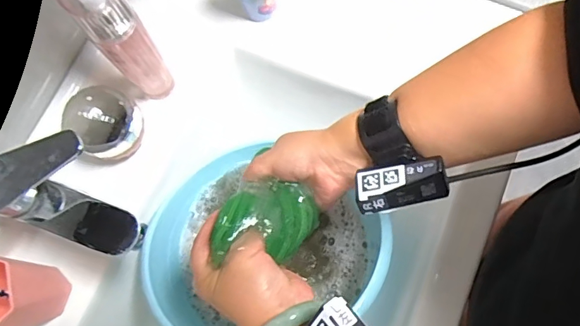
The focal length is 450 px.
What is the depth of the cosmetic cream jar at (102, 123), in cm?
46.3
